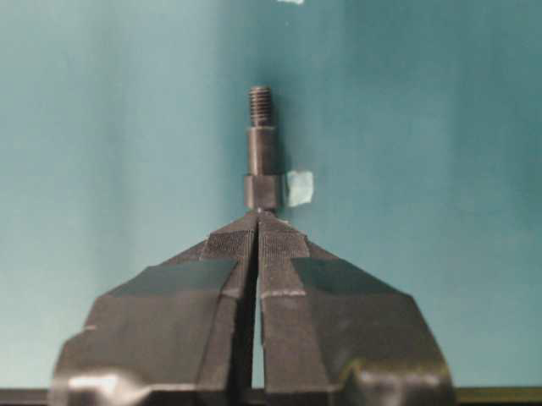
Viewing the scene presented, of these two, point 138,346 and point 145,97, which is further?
point 145,97

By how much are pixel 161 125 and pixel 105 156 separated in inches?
1.20

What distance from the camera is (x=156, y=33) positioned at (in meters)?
0.247

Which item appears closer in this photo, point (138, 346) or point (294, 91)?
point (138, 346)

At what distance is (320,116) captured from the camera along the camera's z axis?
0.825ft

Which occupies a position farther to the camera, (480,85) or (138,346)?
(480,85)

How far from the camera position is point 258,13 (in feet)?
0.799

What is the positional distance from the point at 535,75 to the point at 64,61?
0.213 m

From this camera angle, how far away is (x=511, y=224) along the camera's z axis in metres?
0.261

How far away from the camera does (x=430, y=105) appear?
0.818 feet

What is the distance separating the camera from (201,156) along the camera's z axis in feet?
0.841

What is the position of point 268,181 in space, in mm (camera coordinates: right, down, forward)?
(1, -13, 244)

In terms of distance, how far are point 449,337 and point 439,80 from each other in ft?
0.411

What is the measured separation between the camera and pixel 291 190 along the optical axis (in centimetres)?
25.8

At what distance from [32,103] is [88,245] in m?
0.071

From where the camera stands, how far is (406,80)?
247 mm

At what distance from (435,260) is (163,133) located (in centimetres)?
14.3

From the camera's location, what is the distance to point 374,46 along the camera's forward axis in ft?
0.804

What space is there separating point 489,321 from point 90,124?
21.5 cm

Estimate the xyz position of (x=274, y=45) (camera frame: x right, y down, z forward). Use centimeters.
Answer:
(0.3, -7.4, 24.6)

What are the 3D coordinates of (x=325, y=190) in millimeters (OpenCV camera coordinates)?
(27, -10, 258)
